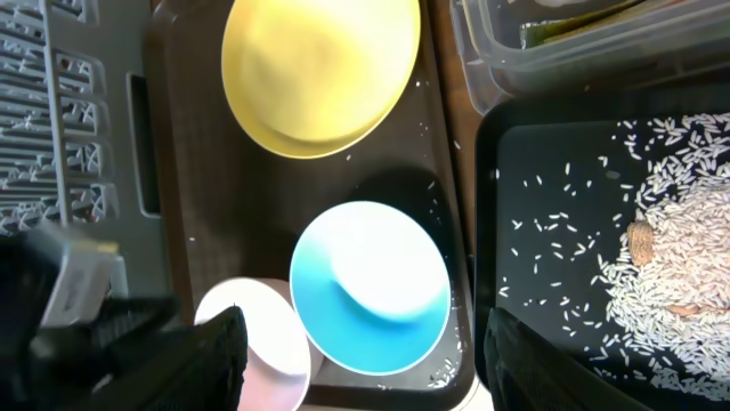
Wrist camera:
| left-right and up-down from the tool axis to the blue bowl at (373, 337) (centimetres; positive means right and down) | 1, 14 |
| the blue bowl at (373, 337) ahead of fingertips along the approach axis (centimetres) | 15 |
